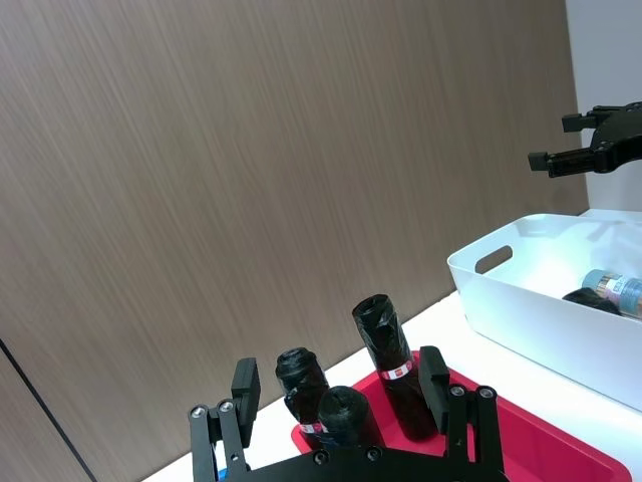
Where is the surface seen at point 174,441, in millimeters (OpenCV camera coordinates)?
(-198, 274, 523)

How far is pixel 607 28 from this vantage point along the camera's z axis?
26.42 inches

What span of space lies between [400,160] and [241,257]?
0.947ft

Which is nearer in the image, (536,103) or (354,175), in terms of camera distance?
(354,175)

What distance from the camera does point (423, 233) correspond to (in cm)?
65.9

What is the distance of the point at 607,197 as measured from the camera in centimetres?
78.5

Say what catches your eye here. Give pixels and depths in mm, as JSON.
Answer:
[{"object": "white box", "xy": [522, 291], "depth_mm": 444}]

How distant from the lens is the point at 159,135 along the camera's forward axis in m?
0.470

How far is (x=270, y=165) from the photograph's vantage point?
0.533 metres

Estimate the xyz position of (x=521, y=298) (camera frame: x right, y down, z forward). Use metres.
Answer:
(0.228, 0.072, 0.451)

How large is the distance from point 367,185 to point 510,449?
0.378 metres

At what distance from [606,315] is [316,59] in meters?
0.452

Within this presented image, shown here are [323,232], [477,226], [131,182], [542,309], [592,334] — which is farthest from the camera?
[477,226]

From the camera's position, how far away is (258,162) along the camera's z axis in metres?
0.525

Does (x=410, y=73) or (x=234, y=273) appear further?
(x=410, y=73)

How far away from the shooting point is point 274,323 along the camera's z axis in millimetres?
565

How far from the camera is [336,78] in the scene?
1.826 ft

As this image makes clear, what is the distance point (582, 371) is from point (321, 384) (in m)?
0.288
